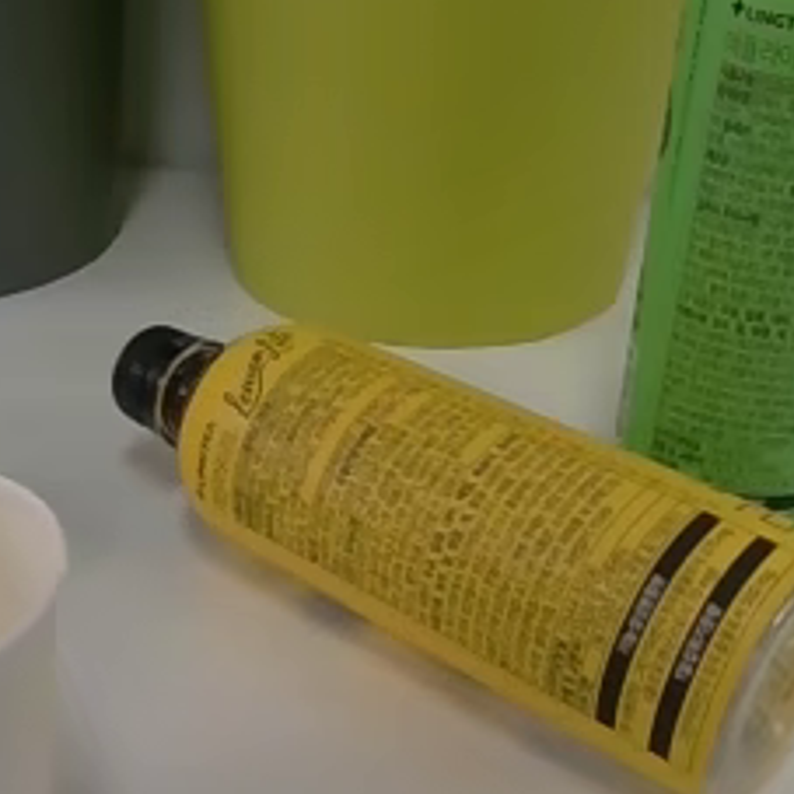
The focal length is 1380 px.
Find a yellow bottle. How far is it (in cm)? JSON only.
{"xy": [666, 624], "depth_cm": 27.7}
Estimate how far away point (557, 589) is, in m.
0.291
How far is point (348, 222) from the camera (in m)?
0.474
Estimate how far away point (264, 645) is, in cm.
35.0
